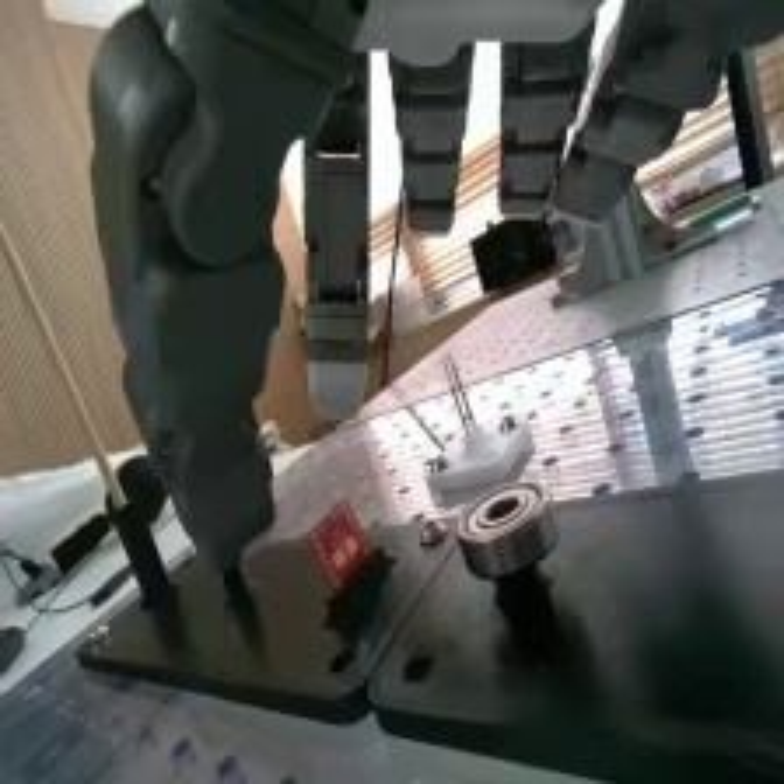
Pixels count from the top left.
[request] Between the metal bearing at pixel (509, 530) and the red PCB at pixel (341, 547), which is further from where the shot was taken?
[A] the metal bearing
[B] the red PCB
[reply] B
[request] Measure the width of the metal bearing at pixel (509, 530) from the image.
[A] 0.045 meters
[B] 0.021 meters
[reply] B
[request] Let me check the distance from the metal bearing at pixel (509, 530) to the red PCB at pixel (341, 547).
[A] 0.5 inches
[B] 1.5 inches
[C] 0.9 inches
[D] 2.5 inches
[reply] D
